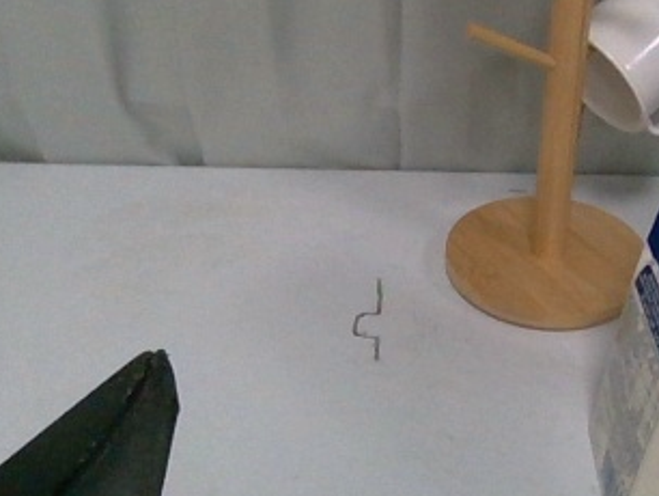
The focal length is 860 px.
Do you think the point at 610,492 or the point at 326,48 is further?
the point at 326,48

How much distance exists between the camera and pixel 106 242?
0.581 metres

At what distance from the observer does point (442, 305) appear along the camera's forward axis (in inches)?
20.09

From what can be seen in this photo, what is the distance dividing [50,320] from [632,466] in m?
0.334

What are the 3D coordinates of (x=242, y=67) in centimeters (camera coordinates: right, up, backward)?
(-5.8, 12.1, -58.3)

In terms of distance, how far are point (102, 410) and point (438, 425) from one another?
36.0 centimetres

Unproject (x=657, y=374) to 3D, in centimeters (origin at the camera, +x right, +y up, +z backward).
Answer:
(13.1, -5.0, -33.4)

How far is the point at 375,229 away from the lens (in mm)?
577

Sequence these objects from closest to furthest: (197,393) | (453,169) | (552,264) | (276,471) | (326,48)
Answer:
1. (276,471)
2. (197,393)
3. (552,264)
4. (326,48)
5. (453,169)

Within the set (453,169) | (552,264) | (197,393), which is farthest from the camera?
(453,169)

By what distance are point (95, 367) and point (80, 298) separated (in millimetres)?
64

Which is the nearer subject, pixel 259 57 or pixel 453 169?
pixel 259 57

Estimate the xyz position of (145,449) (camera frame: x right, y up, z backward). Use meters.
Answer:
(-0.019, -0.021, -0.096)

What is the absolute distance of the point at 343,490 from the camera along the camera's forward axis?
40.7 cm

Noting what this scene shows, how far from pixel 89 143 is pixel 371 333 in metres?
0.274

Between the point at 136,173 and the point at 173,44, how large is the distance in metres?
0.114

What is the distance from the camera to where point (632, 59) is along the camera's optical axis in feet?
1.428

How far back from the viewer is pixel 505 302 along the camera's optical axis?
48.9cm

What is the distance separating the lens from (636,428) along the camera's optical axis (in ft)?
1.156

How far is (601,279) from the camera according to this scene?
0.500 m

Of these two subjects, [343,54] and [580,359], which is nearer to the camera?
[580,359]

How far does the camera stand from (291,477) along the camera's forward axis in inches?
16.34

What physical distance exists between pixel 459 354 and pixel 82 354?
0.678 feet
